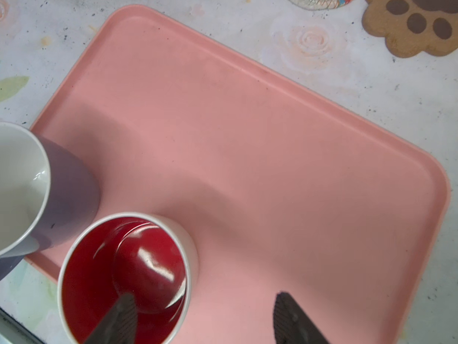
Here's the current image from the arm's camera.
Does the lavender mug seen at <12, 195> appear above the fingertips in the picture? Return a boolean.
True.
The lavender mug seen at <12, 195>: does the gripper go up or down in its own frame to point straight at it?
To aim directly at the lavender mug seen at <12, 195>, the end effector must shift, in its own frame, down.
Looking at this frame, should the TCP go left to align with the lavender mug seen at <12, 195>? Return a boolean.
True
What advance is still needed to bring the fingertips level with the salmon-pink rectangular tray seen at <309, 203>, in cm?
Still 13.5 cm.
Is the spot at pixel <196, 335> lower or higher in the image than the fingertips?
The spot at pixel <196, 335> is lower in the image.
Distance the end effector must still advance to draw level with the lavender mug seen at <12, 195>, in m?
Around 0.136 m forward.
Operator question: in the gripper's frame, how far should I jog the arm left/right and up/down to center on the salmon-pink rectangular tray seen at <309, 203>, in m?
Move 0.103 m to the right and 0.051 m down.
